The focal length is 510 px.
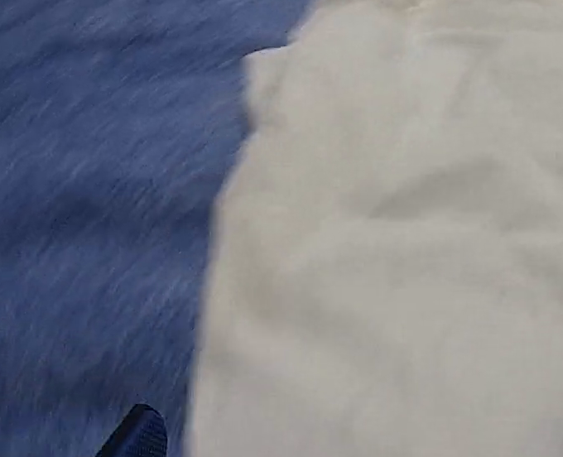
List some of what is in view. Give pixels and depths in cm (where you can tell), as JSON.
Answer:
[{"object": "cream quilted garment", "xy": [546, 241]}, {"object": "blue fleece blanket", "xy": [7, 143], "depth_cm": 22.4}]

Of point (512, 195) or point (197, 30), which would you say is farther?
point (197, 30)

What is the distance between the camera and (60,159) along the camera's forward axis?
0.197m

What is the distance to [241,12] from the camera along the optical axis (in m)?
0.308

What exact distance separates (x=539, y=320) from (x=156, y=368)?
0.111m

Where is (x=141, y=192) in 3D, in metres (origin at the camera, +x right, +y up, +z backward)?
(-0.053, 0.014, -0.189)

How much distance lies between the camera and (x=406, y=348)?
0.118m

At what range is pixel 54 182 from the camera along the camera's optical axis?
19.1 centimetres

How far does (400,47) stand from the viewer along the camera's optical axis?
0.179 m

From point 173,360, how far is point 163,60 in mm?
189

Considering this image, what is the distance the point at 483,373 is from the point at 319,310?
0.142 feet

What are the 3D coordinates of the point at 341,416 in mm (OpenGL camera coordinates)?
(13, -43, -110)

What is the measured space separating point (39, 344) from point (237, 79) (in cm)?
16.6

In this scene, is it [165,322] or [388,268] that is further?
[165,322]

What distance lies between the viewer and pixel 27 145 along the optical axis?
0.703 feet

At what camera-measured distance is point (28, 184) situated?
0.191 m

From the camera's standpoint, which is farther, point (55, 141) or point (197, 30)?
point (197, 30)

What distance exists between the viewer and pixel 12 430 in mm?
145
